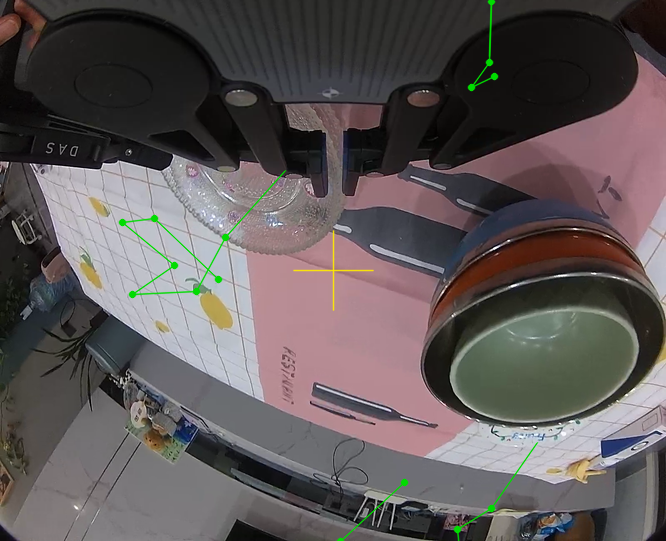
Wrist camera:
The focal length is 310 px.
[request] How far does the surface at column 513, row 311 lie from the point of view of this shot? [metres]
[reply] 0.100 m
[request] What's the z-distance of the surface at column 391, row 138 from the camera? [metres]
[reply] 0.077 m
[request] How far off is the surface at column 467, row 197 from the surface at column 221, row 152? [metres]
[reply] 0.144 m
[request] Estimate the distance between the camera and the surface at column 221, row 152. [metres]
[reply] 0.084 m
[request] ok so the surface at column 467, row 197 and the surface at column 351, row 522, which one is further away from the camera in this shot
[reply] the surface at column 351, row 522
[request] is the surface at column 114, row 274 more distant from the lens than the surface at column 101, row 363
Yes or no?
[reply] no
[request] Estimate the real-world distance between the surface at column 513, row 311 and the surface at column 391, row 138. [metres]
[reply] 0.076 m
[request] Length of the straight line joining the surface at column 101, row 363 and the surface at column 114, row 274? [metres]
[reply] 1.228 m
